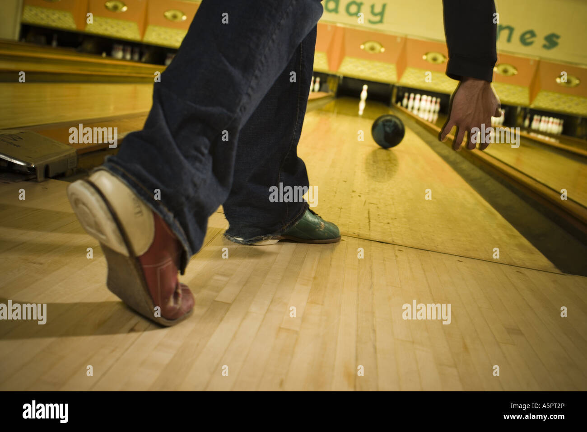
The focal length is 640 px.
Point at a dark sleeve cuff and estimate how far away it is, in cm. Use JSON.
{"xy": [470, 68], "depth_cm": 140.6}
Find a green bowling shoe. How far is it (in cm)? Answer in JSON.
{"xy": [299, 232], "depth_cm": 169.4}
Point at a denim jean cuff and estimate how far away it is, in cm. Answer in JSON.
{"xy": [153, 207], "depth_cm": 109.2}
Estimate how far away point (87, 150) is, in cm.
212.4
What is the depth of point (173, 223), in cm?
111.3
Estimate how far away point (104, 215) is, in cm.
107.7
